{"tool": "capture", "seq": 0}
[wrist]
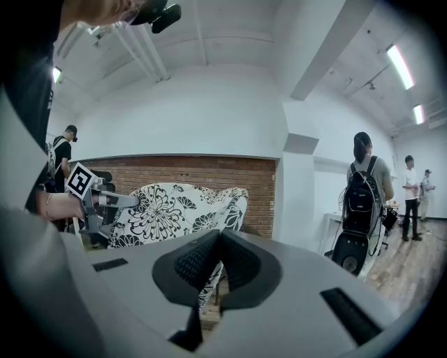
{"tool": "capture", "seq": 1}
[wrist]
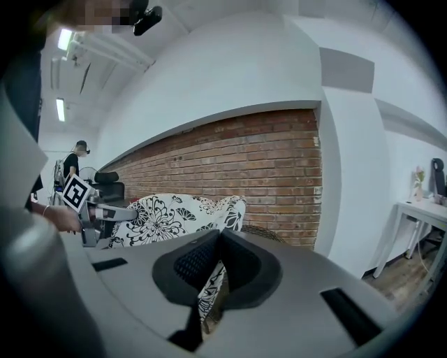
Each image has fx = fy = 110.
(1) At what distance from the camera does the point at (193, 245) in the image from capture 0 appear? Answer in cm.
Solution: around 6.8cm
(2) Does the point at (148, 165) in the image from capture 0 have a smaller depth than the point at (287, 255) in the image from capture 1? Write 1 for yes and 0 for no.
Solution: 0
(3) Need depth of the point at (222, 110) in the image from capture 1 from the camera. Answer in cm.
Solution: around 45.0cm
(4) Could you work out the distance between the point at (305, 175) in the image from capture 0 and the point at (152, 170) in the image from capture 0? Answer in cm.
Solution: around 86.0cm
